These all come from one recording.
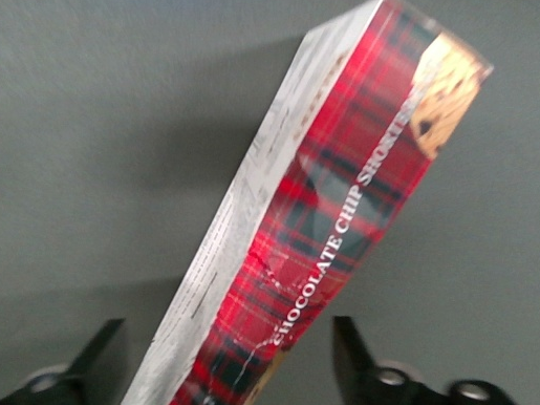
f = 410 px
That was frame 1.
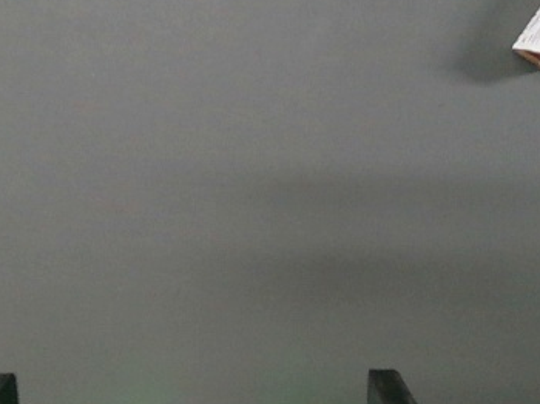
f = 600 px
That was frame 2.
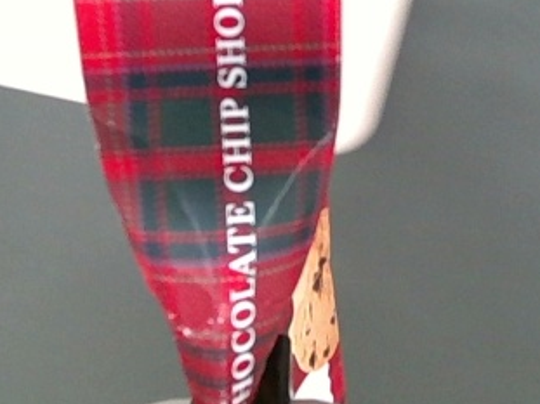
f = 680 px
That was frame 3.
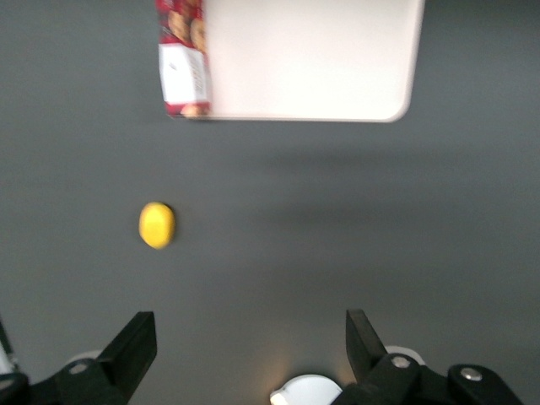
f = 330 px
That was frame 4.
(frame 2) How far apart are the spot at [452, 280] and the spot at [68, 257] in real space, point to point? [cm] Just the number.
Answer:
38.0
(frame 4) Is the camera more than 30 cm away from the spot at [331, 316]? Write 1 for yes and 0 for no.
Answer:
1
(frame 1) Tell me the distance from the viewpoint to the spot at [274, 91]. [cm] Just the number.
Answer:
19.4
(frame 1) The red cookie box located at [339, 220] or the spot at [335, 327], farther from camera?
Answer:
spot at [335, 327]
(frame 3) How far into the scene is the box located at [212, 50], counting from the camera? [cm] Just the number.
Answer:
9.5
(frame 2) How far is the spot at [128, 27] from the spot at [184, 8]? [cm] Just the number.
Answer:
5.2
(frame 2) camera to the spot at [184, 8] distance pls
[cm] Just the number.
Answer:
51.5
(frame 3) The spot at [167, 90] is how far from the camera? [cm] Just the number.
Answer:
9.6
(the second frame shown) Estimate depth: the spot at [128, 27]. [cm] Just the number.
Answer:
51.8
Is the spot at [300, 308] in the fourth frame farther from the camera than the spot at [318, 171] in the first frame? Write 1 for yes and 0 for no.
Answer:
1
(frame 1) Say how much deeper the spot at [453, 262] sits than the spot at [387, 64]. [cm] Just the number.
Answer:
14.1
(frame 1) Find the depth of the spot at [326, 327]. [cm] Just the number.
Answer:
24.0
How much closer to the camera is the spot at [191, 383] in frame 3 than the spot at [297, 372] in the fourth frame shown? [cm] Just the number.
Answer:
57.1
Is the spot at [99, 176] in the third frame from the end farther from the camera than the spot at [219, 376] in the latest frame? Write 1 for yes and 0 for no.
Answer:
0
